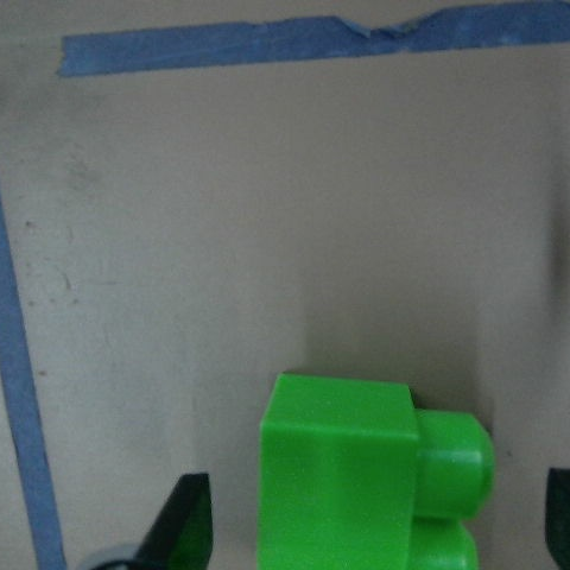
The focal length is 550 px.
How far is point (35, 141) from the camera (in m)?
0.150
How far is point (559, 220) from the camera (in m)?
0.146
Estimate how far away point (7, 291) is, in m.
0.160
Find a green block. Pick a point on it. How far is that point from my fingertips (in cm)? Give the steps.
Where the fingertips would meet: pixel (375, 483), depth ≈ 16.0 cm
Green block: pixel (371, 477), depth ≈ 13.1 cm
Forward = object depth - fingertip depth = 13.1 - 16.0 = -2.9 cm
Right of the fingertips ≈ -0.3 cm
Down from the fingertips ≈ -1.2 cm
Distance = √(forward² + right² + down²) = √((-2.9)² + (-0.3)² + (-1.2)²) = 3.2 cm
